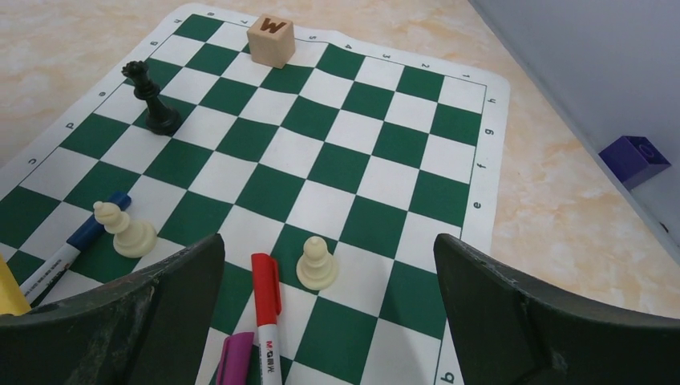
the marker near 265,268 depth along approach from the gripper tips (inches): 0.7
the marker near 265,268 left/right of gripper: left
